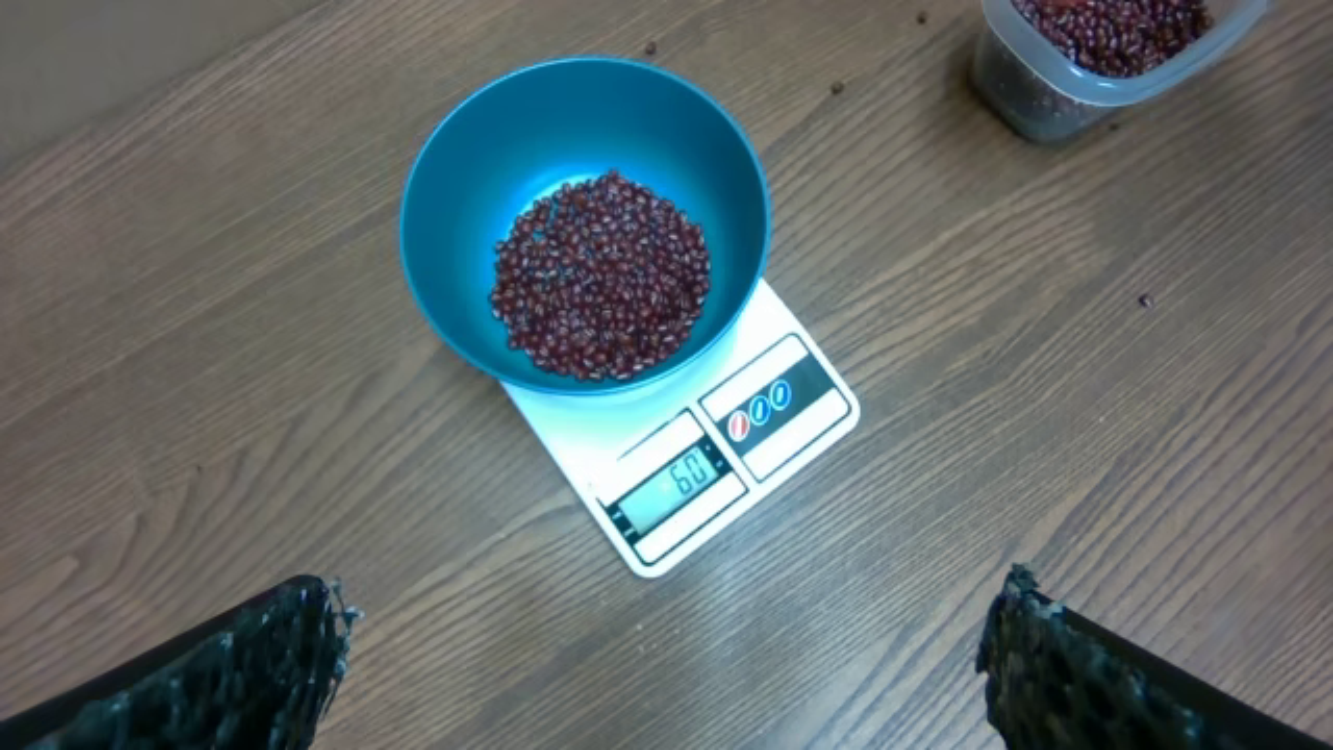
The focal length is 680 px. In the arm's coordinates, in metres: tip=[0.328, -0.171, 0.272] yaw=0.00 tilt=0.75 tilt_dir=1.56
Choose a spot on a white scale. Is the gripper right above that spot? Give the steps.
White scale: pixel (677, 448)
Where the gripper would land: (660, 589)
Error right in the image ≈ 0.008 m
Error up in the image ≈ 0.072 m
Image right, in the arm's axes = (cos(yaw), sin(yaw)) = (cos(0.00), sin(0.00)) = (1.000, 0.000)
Image up, in the arm's axes = (-sin(yaw), cos(yaw)) = (0.000, 1.000)
Move = error right * image right + error up * image up = 0.008 * (1.000, 0.000) + 0.072 * (0.000, 1.000) = (0.008, 0.072) m
Target = tip + move = (0.328, -0.171) + (0.008, 0.072) = (0.336, -0.099) m
Length of the move = sqrt(0.008^2 + 0.072^2) = 0.072 m
Lined up (within 0.02 m)? 0.072 >= 0.02, so no
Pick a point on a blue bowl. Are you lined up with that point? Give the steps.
Blue bowl: pixel (586, 115)
Where the gripper would land: (660, 589)
Error right in the image ≈ -0.042 m
Error up in the image ≈ 0.235 m
Image right, in the arm's axes = (cos(yaw), sin(yaw)) = (cos(0.00), sin(0.00)) = (1.000, 0.000)
Image up, in the arm's axes = (-sin(yaw), cos(yaw)) = (0.000, 1.000)
Move = error right * image right + error up * image up = -0.042 * (1.000, 0.000) + 0.235 * (0.000, 1.000) = (-0.042, 0.235) m
Target = tip + move = (0.328, -0.171) + (-0.042, 0.235) = (0.286, 0.064) m
Length of the move = sqrt((-0.042)^2 + 0.235^2) = 0.239 m
Lined up (within 0.02 m)? 0.239 >= 0.02, so no
